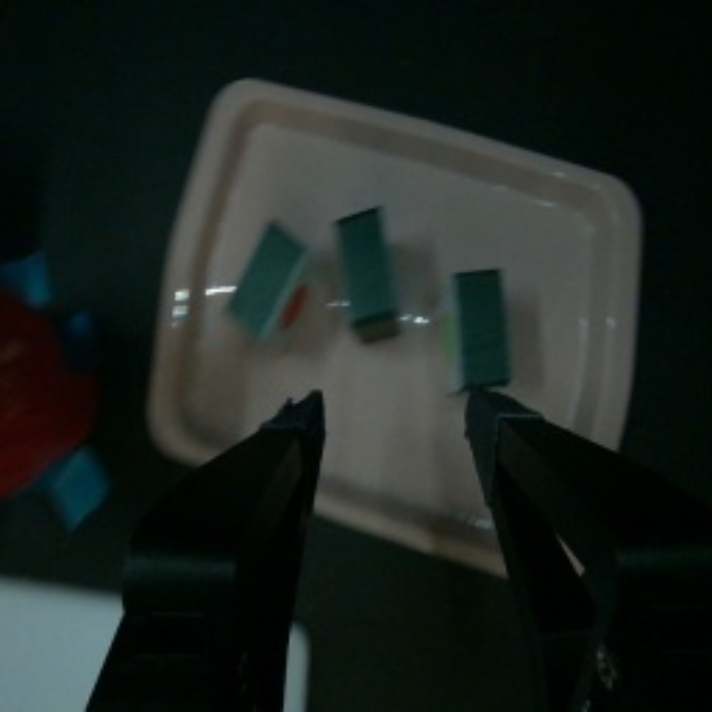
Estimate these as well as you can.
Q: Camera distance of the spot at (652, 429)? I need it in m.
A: 0.230 m
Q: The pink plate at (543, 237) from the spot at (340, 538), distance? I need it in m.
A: 0.169 m
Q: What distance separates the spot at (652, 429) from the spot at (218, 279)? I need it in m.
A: 0.252 m
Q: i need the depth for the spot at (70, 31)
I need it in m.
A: 0.290 m
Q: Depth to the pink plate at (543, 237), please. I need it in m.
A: 0.242 m
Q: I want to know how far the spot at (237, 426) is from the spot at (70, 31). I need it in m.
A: 0.233 m
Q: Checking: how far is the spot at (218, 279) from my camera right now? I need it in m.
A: 0.264 m
